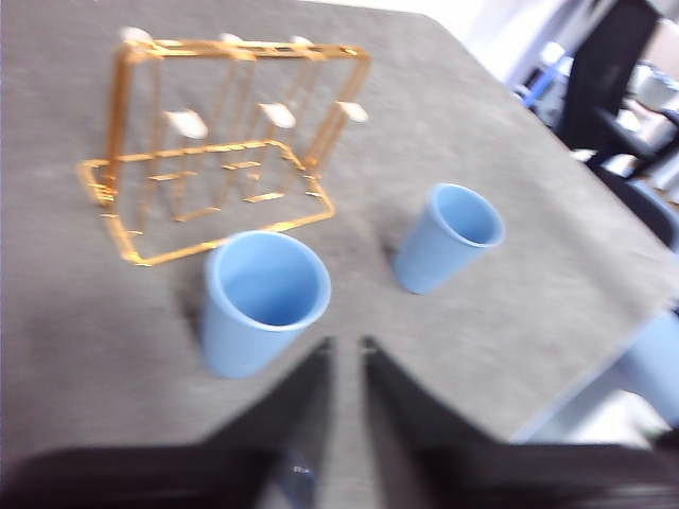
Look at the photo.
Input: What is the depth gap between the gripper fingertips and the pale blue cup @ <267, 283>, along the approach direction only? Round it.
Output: 9 in
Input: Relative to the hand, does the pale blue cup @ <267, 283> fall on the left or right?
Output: left
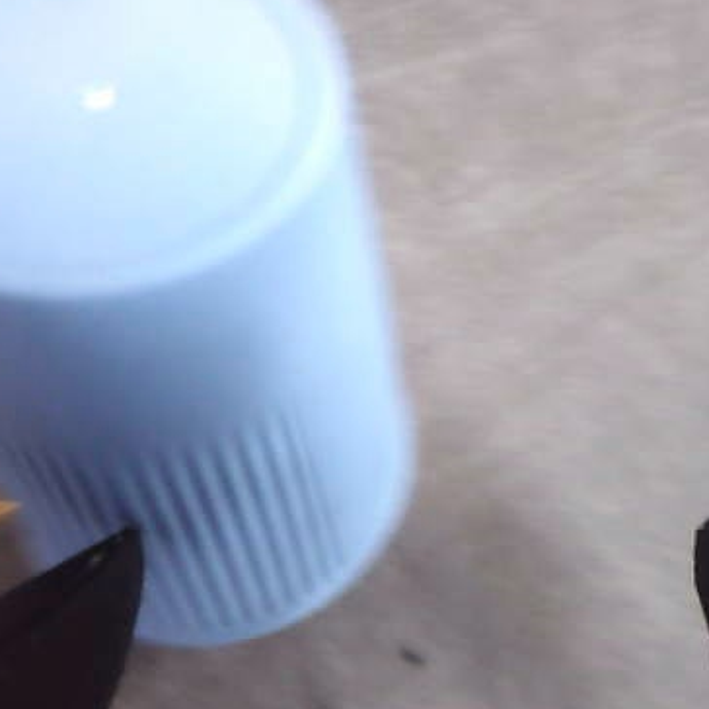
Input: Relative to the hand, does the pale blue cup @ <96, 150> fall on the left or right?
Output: left
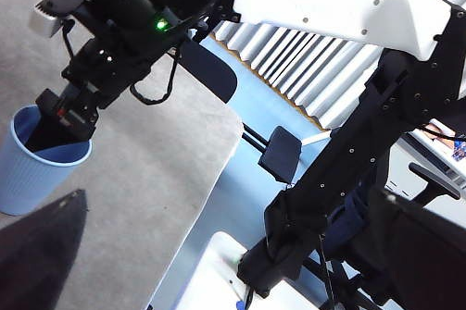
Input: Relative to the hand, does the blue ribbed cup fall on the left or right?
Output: left
